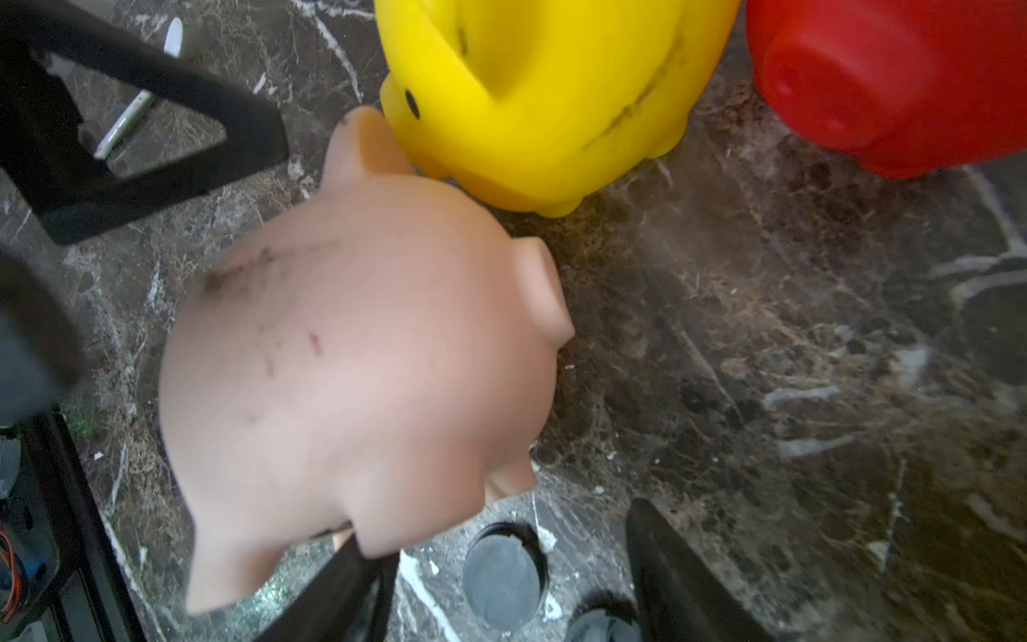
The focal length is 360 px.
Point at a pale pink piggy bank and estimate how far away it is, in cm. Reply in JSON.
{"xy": [356, 361], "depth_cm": 7.3}
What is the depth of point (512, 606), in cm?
14.0
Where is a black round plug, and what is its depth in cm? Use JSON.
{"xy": [503, 578], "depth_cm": 14.3}
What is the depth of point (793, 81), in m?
0.10
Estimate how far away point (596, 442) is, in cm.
14.7
